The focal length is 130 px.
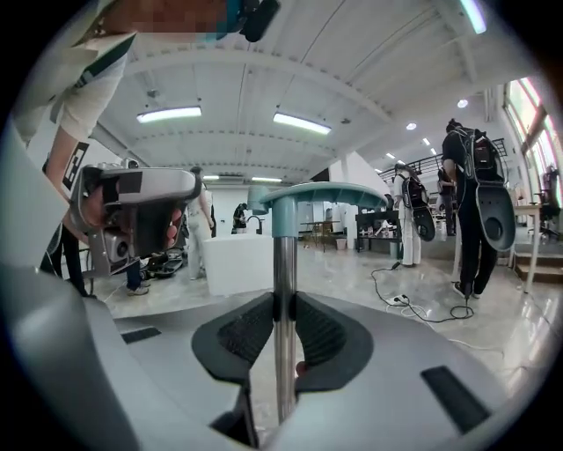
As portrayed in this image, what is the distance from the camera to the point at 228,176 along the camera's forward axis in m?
5.072

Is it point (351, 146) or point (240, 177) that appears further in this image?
point (240, 177)

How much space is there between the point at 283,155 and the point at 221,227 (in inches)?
155.37

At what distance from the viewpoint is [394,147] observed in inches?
113.00

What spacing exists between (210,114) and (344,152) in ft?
11.762

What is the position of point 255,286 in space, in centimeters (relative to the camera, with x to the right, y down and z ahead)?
(-30.7, 69.4, 140.4)

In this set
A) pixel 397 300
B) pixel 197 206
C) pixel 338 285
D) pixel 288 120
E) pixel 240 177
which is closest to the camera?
pixel 397 300

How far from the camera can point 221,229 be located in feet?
18.222

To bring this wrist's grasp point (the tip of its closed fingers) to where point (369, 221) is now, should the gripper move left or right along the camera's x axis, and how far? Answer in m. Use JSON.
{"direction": "right", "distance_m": 1.910}

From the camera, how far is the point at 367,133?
258.0 centimetres

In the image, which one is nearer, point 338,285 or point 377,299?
point 377,299

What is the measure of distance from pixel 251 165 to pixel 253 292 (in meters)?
4.501

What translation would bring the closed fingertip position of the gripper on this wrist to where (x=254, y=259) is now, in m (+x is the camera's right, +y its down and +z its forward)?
(-0.295, 0.314, 1.280)

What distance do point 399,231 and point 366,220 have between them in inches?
30.54

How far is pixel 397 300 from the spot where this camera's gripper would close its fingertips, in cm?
131.2

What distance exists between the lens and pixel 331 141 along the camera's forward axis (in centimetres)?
326.4

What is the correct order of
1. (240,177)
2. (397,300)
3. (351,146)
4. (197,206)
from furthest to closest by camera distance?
(240,177)
(351,146)
(197,206)
(397,300)

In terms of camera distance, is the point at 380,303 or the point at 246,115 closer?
the point at 380,303

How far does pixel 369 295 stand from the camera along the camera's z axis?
3.316 ft

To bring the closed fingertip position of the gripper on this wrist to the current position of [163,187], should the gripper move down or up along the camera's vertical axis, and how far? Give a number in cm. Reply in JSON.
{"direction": "up", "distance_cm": 8.9}

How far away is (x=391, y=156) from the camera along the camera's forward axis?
3424 millimetres

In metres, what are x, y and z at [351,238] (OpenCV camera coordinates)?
(1.901, 0.358, 3.418)

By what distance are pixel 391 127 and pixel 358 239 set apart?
2.685 meters

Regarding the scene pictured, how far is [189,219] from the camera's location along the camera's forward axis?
1.682 m

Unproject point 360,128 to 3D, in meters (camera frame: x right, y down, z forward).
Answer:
(1.906, -2.390, 2.553)

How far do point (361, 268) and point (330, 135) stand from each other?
3.242 meters

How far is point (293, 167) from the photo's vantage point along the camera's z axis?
4.997 meters
